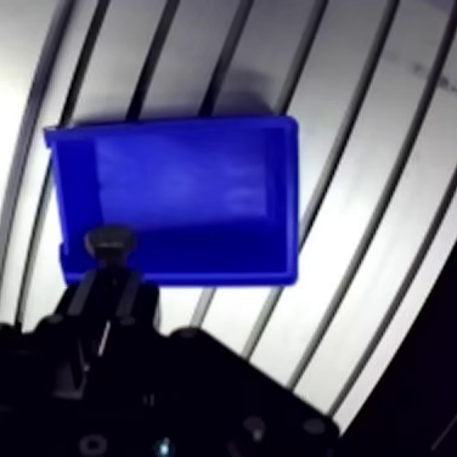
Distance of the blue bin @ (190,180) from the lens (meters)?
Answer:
About 0.34 m.
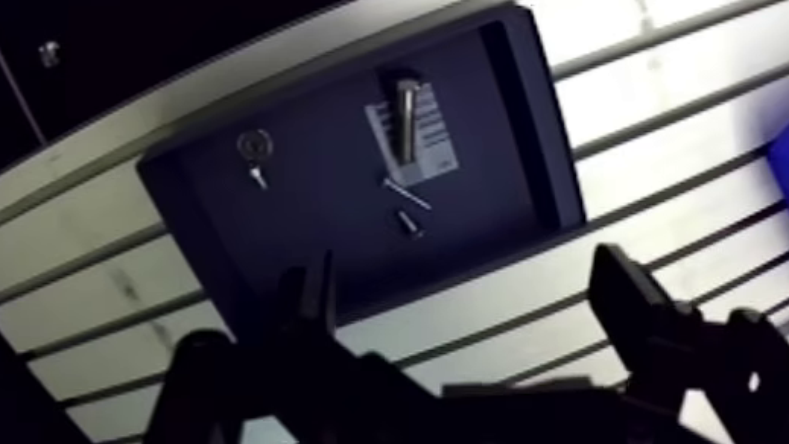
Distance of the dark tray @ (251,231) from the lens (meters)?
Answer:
About 0.32 m.
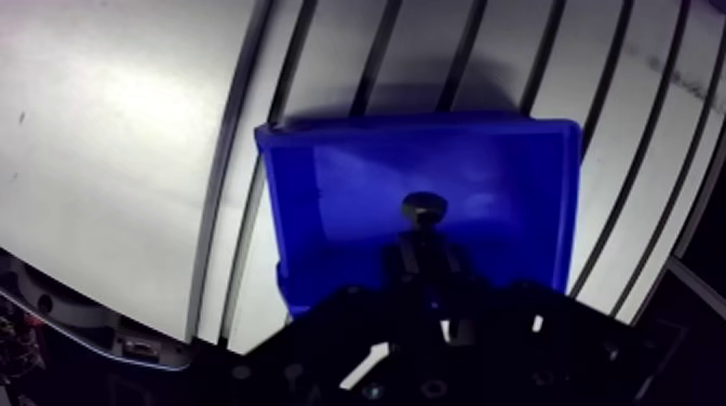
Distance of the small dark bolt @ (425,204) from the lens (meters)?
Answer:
About 0.16 m.
